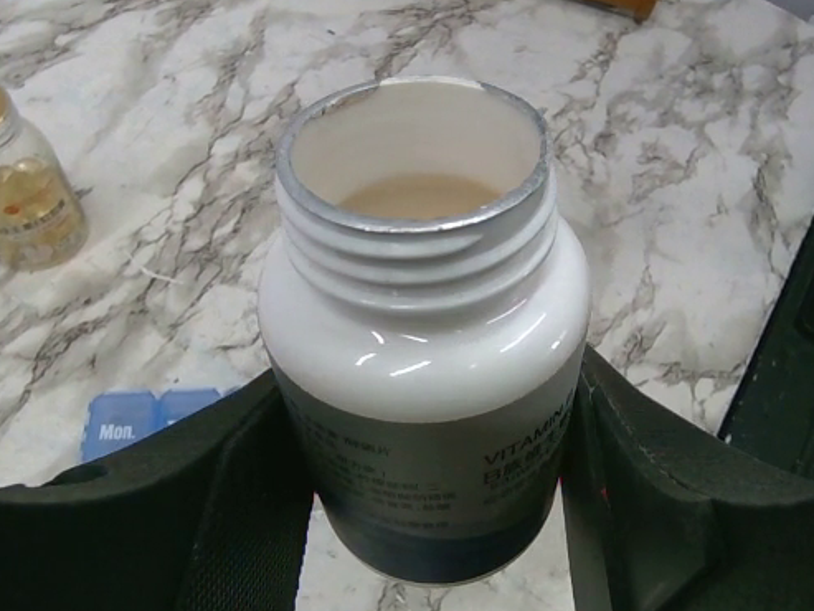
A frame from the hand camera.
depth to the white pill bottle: 82 mm
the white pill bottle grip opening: 45 mm
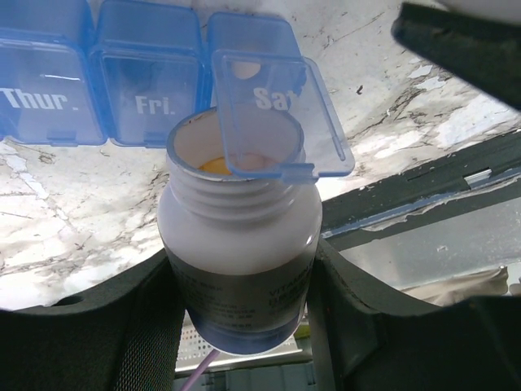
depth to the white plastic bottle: 82 mm
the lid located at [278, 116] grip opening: 27 mm
